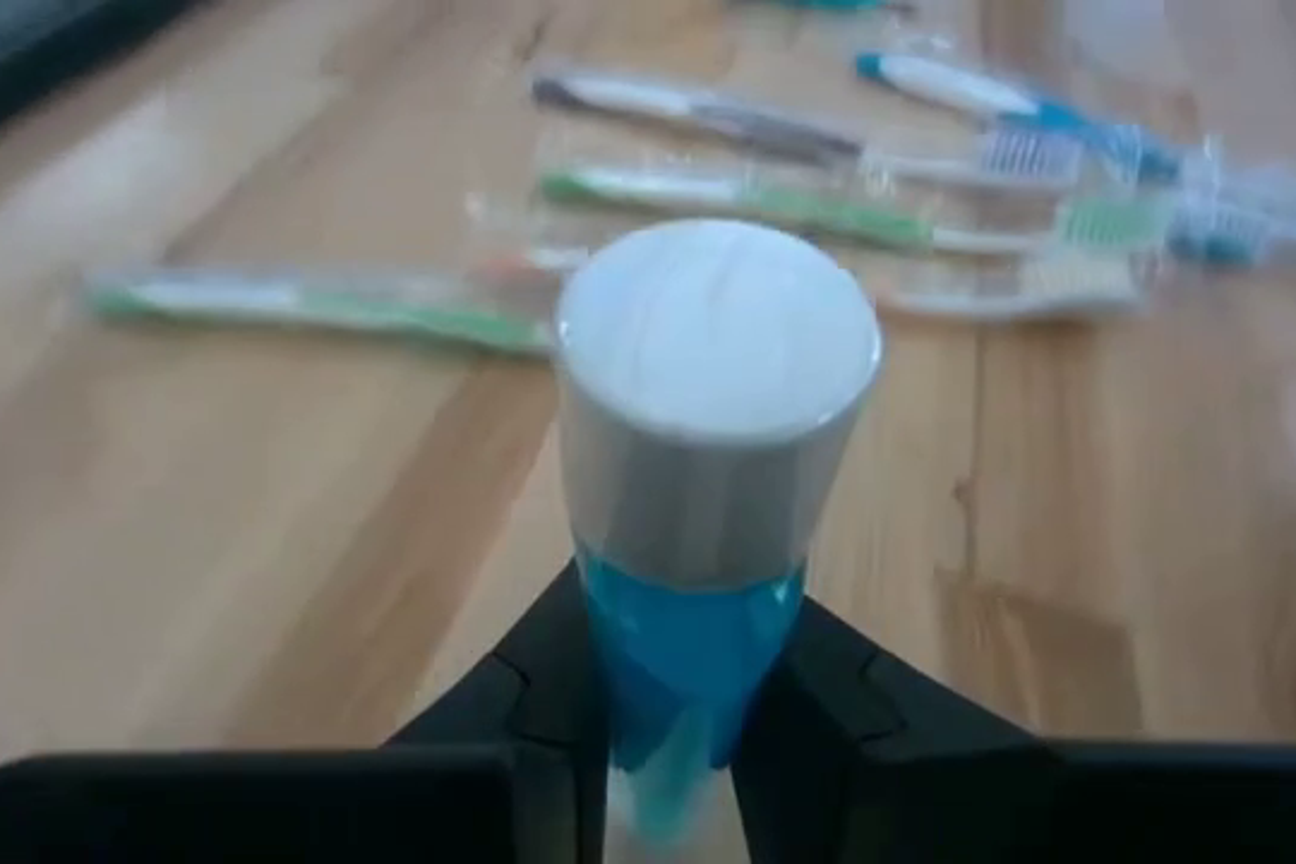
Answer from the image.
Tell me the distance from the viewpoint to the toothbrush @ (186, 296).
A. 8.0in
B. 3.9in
A
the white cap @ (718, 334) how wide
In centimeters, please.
1.9cm.
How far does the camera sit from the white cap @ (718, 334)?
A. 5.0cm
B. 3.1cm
A
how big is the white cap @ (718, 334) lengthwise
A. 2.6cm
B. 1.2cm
A
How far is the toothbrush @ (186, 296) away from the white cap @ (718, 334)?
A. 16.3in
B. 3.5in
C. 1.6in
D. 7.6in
D
